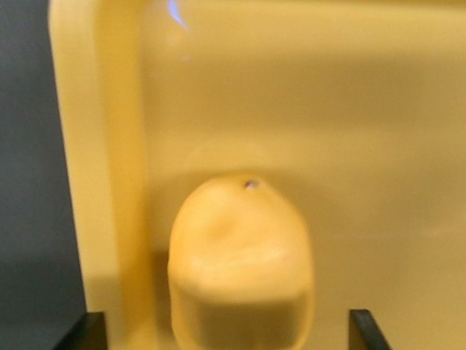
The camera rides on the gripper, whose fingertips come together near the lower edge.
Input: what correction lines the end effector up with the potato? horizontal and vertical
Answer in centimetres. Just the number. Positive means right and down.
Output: 0.5, -2.5
